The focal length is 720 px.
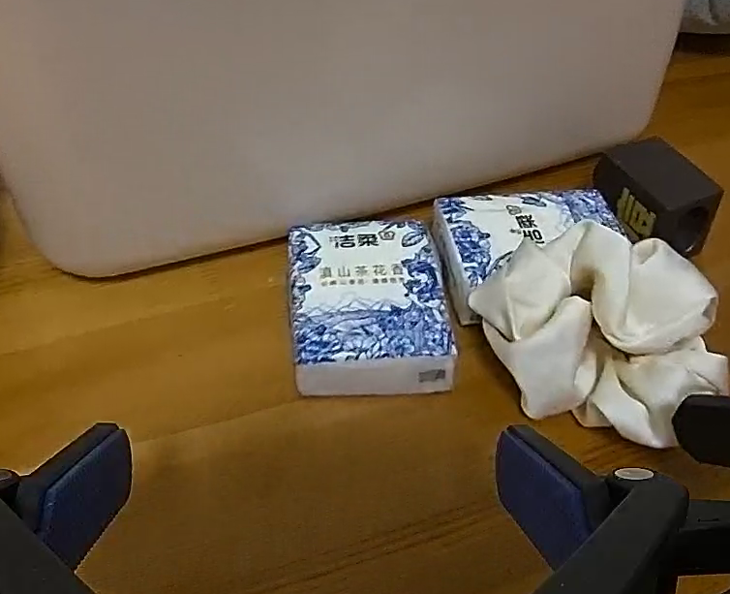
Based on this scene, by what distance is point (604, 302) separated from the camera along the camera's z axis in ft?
0.62

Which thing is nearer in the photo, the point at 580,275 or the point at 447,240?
the point at 580,275

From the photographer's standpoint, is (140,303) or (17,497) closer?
(17,497)

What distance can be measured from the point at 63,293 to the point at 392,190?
12.4cm

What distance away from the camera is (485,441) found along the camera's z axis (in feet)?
0.68

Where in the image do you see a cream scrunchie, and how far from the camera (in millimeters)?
[604, 332], 193 millimeters

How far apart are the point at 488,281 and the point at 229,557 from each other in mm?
106

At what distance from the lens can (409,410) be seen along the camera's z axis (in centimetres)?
21.4

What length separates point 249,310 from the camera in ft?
0.79

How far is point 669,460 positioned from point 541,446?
9.4 centimetres

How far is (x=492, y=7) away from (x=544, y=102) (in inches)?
2.14

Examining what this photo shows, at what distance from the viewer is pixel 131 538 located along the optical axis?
18.0cm

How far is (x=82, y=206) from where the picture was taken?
21.4 centimetres

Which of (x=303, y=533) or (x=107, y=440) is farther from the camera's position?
(x=303, y=533)

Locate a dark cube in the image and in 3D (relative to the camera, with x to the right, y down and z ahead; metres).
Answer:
(657,197), at (0.103, -0.034, 0.238)

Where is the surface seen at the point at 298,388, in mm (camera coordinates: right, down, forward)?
(-20, 27, 213)

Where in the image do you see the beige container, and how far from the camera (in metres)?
(319,37), 0.196 metres

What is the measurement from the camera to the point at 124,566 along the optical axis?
6.87 inches

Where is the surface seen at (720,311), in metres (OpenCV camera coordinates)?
(0.131, 0.006, 0.244)

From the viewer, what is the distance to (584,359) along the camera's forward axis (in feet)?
0.65
